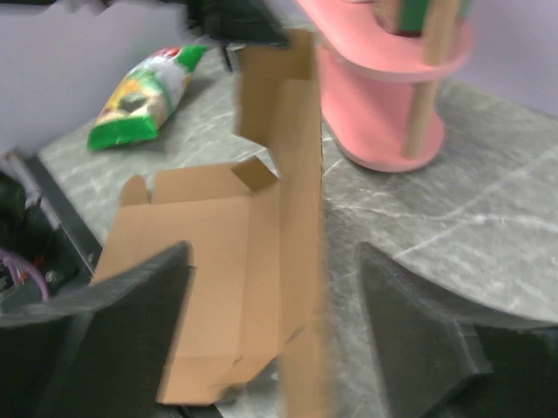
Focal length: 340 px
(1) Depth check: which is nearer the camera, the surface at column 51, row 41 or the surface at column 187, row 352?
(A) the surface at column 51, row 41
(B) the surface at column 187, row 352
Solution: (B) the surface at column 187, row 352
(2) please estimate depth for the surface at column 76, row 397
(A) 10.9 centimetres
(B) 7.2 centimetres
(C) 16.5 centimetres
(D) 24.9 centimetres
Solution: (B) 7.2 centimetres
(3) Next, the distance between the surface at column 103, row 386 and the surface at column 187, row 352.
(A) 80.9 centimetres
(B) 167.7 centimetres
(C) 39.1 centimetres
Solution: (C) 39.1 centimetres
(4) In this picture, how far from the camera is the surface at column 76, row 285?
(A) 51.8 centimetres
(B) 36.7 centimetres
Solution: (A) 51.8 centimetres
